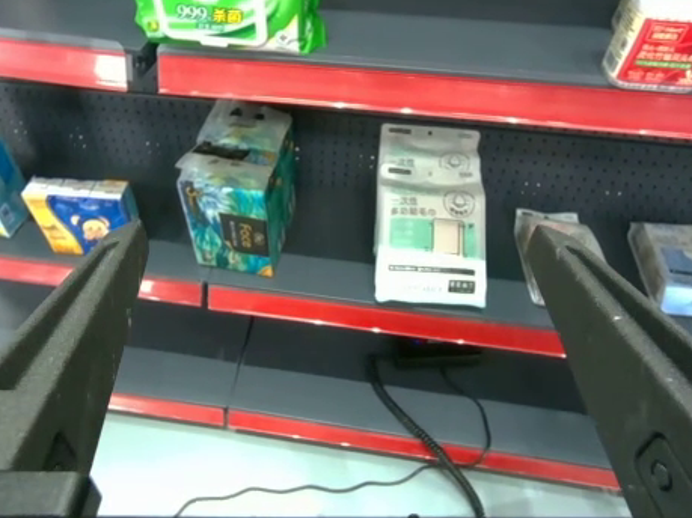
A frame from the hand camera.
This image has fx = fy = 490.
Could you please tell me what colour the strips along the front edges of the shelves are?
The strips along the front edges of the shelves are red.
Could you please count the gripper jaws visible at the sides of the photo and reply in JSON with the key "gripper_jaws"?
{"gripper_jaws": 2}
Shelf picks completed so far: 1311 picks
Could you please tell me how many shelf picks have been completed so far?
1311 picks
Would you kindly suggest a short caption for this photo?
Gripper facing stocked store shelves
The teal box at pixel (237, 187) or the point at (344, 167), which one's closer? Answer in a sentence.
Between the teal box at pixel (237, 187) and the point at (344, 167), the nearer to the camera turns out to be the teal box at pixel (237, 187).
